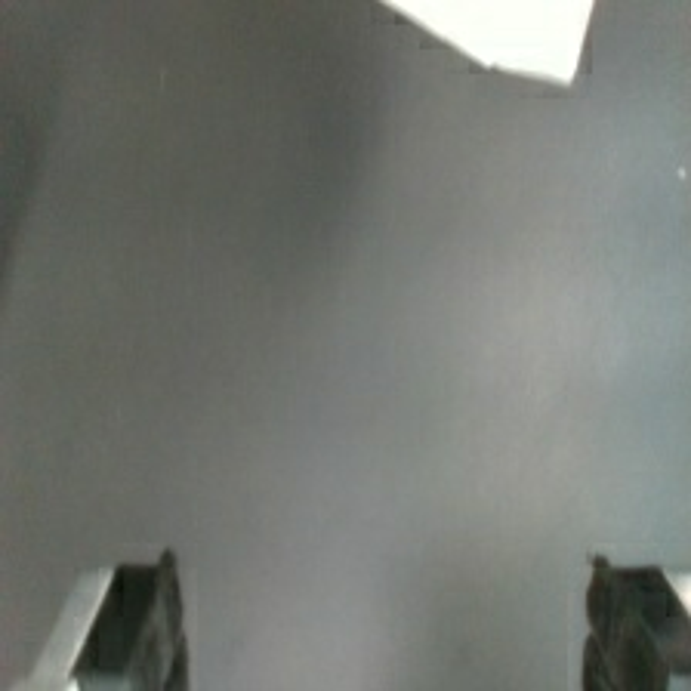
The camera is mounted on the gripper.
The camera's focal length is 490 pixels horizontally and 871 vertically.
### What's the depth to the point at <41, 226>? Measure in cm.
13.0

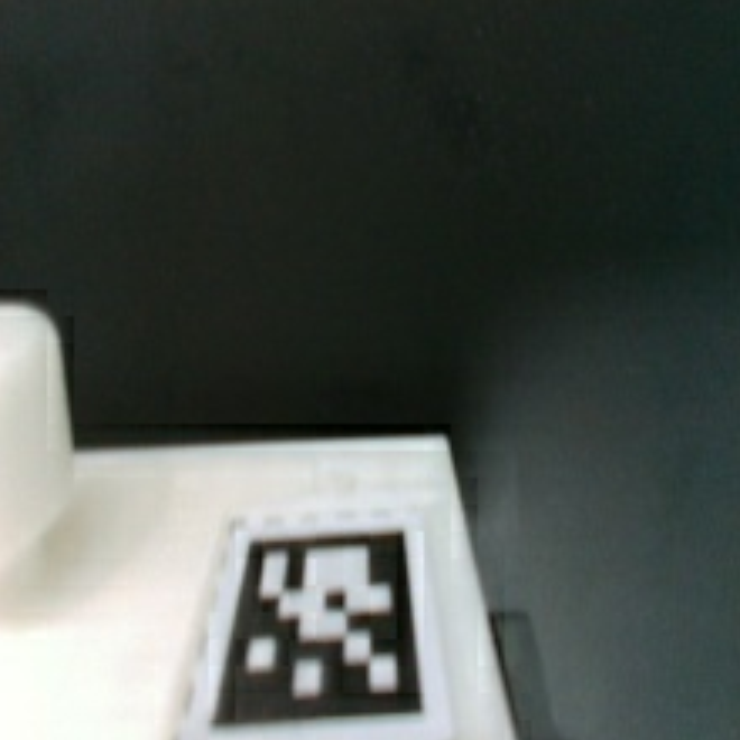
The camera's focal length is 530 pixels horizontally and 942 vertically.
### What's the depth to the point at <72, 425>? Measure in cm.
9.2

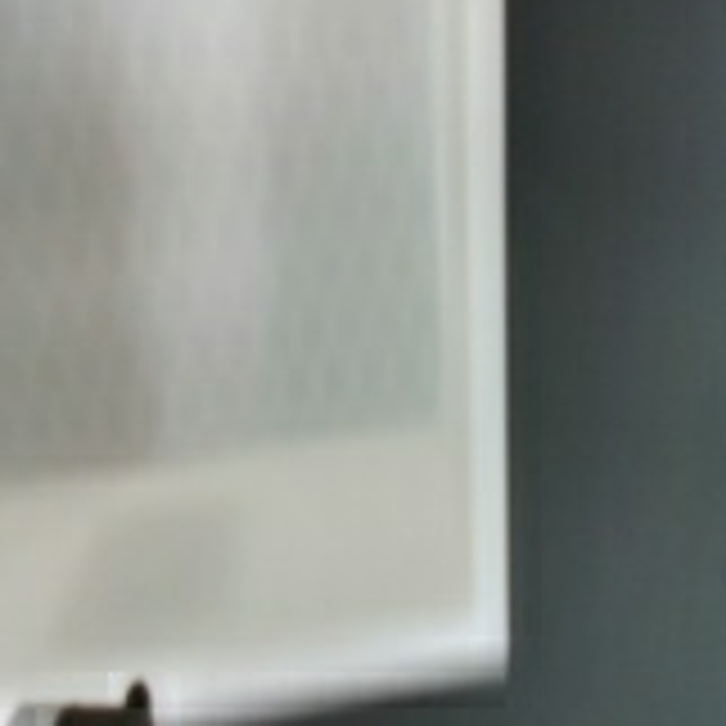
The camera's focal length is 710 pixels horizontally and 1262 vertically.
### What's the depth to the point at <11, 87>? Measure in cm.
12.8

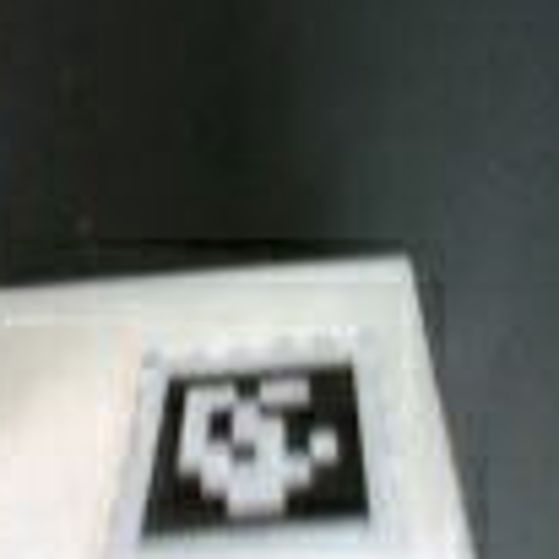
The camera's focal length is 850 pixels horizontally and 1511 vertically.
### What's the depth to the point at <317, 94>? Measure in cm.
15.3

